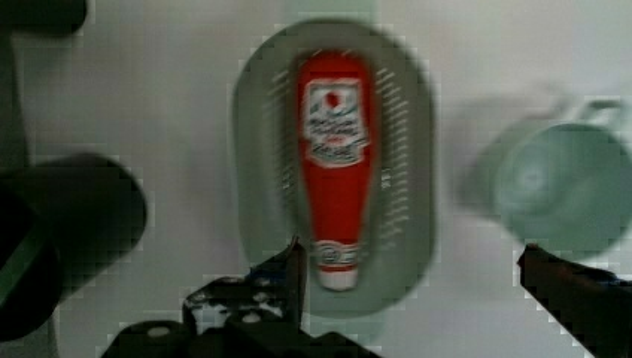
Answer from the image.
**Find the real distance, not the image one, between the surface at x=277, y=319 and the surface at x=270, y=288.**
about 1.8 cm

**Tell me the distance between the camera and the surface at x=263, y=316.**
about 10.3 cm

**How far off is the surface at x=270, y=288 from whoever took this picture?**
about 12.0 cm

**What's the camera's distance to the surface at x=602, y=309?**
about 12.4 cm

